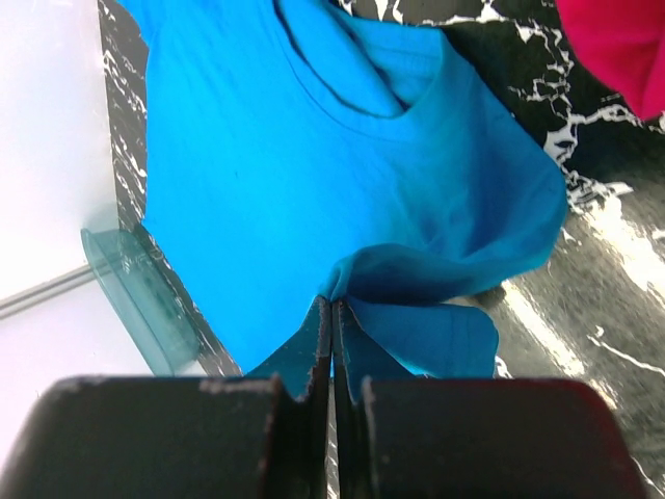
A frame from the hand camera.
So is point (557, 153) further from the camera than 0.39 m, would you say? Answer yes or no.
No
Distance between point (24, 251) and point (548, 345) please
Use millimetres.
They're about 885 mm apart.
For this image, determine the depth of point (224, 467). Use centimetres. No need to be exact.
I'd say 3 cm.
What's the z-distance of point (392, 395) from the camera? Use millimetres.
Close to 34 mm.
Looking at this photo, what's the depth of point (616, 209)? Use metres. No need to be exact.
Its depth is about 0.18 m.
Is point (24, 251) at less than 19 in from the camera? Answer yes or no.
No
